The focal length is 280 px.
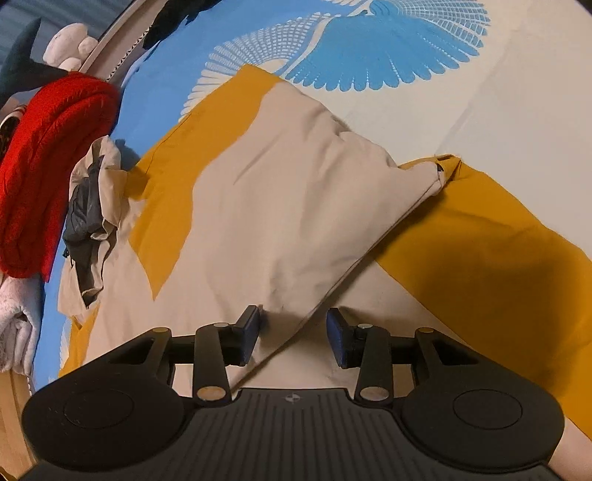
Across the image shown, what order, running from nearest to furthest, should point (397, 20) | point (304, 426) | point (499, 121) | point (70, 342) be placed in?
point (304, 426), point (499, 121), point (397, 20), point (70, 342)

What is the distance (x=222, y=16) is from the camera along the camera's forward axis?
0.393 meters

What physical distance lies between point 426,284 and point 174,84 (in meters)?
0.475

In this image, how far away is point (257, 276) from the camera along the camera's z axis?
0.555ft

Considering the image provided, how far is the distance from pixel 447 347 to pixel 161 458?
84 mm

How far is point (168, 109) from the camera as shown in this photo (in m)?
0.363

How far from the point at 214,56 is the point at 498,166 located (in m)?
0.403

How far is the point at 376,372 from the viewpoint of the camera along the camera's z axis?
0.219 feet

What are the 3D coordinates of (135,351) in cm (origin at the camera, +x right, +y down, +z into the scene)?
(-5.1, 3.3, 7.4)

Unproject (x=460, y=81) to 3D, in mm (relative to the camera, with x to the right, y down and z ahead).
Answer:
(127, -129, 159)

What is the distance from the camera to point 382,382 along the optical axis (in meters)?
0.062

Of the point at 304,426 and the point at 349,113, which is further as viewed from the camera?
the point at 349,113

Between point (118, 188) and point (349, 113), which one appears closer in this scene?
point (349, 113)

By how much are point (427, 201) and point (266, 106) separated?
14.9 cm

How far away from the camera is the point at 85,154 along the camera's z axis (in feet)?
1.645

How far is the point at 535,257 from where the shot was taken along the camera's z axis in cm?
11.1

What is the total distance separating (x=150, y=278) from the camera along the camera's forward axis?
0.815 feet

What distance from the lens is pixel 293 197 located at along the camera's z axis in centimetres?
15.9

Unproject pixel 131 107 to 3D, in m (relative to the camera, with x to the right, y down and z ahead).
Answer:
(-0.355, -0.304, 0.467)

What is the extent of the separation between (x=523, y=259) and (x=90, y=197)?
0.447 meters

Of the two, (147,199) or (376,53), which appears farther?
(147,199)

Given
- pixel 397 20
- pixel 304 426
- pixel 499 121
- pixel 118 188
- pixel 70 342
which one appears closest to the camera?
pixel 304 426

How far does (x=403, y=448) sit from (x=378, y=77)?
0.804 feet
